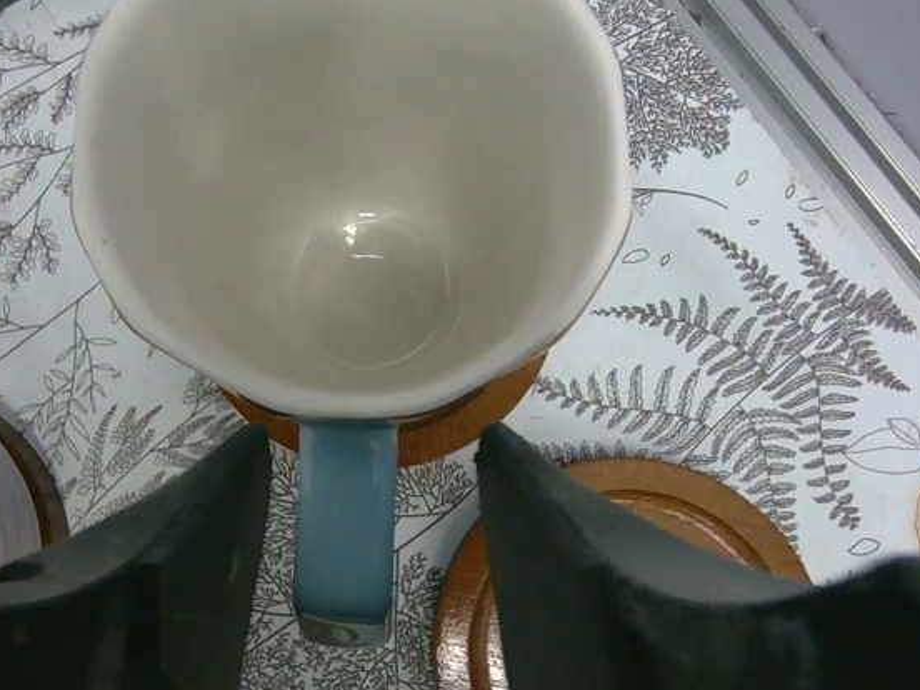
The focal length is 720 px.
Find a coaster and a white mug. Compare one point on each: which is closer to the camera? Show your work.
Coaster: at (677, 497), depth ≈ 20.6 cm
White mug: at (352, 200), depth ≈ 17.8 cm
Depths: 17.8 < 20.6
Closer: white mug
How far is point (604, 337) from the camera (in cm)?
22.2
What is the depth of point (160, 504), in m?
0.10
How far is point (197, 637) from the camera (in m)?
0.09
